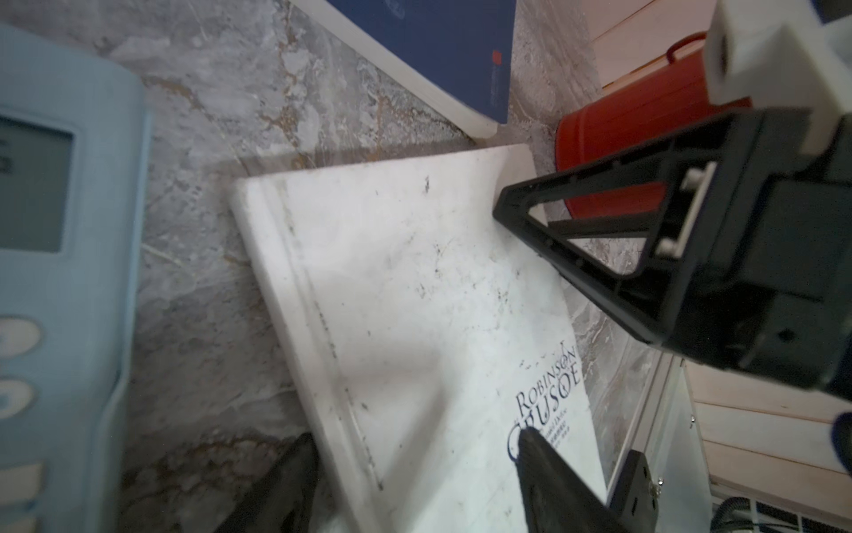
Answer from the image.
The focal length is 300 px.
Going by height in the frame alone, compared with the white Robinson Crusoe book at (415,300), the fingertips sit lower.
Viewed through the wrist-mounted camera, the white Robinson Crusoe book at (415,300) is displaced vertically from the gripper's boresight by 2.9cm up.
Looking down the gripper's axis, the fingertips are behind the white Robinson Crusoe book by 3.5cm.
